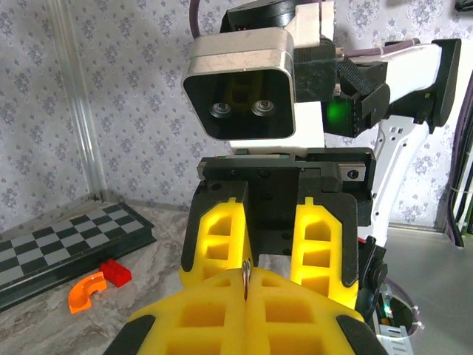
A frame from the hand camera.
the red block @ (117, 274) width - 0.04m
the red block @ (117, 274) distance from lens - 0.56m
